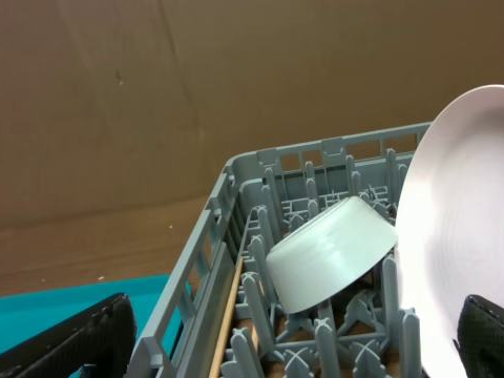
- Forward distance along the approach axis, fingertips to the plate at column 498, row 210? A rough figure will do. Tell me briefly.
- 118 mm ahead.
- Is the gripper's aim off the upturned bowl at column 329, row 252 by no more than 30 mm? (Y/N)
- N.
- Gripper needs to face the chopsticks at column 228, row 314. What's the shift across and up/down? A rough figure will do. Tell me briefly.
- Translate 64 mm left and 170 mm down.
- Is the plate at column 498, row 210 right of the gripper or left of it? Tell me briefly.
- Right, no doubt.
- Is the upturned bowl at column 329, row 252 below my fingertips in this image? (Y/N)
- N.
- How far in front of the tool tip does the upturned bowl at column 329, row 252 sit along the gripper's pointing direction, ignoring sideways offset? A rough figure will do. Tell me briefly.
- 126 mm more.
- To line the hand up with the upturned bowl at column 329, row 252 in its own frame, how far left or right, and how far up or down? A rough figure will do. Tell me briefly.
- Move the gripper 23 mm right and 69 mm down.
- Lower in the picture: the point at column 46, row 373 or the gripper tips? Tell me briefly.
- In the picture, the point at column 46, row 373 appears lower than the gripper tips.
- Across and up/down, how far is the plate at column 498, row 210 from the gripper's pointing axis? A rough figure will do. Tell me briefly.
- Move the gripper 128 mm right and 31 mm down.
